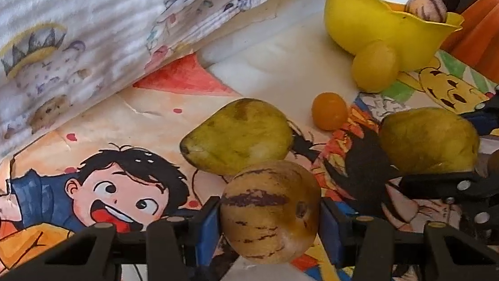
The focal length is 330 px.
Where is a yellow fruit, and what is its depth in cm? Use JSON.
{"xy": [374, 67], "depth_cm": 34.8}
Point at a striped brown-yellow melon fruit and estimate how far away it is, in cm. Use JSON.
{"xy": [270, 202], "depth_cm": 12.6}
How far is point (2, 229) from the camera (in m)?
0.14
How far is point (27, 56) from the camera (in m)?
0.12
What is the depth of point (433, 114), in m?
0.19
